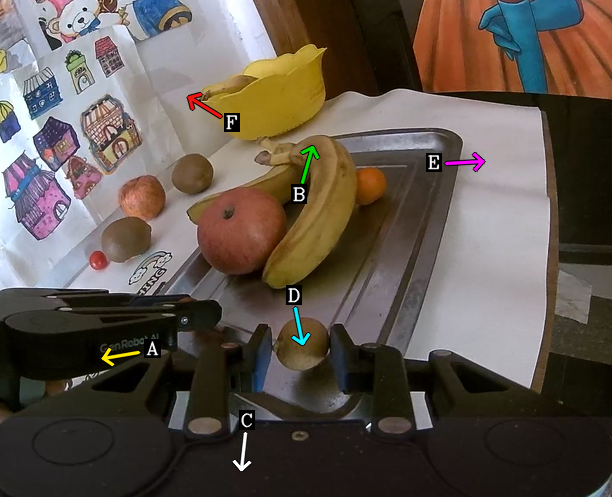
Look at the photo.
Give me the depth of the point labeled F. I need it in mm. 478 mm
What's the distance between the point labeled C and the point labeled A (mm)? 94 mm
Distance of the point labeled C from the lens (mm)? 44 mm
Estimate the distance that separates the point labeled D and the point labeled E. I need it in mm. 250 mm
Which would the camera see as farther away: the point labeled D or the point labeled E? the point labeled E
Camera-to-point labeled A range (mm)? 106 mm
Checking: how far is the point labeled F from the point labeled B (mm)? 339 mm
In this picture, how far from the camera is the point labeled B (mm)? 264 mm
